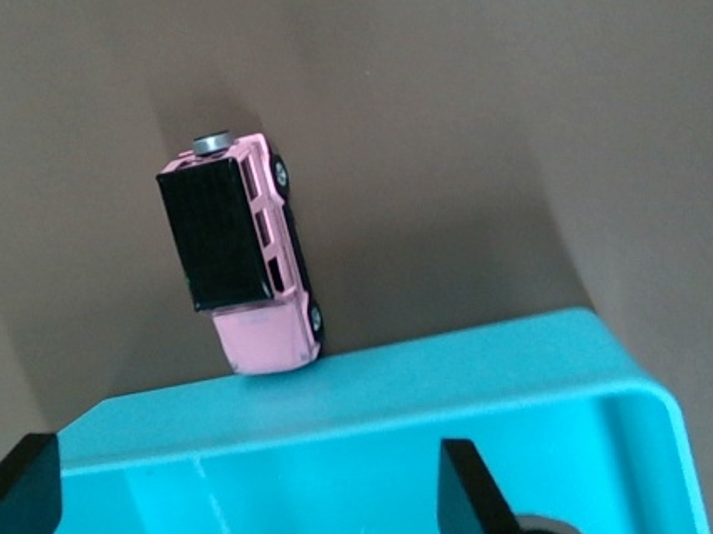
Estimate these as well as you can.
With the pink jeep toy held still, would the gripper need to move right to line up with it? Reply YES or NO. NO
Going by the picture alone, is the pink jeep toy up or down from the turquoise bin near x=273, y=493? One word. up
